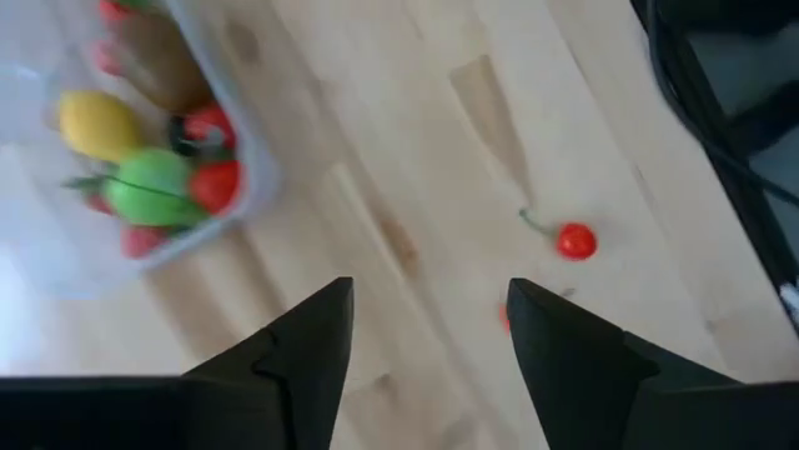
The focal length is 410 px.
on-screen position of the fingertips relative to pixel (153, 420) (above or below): above
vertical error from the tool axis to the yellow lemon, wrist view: 2.8 cm up
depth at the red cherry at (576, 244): 27.0 cm
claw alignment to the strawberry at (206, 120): 13.4 cm to the left, 3.3 cm up
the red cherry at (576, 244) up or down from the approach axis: down
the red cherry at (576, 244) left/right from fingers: 10.5 cm to the right
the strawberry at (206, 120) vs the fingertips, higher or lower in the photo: higher
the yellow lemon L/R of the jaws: left
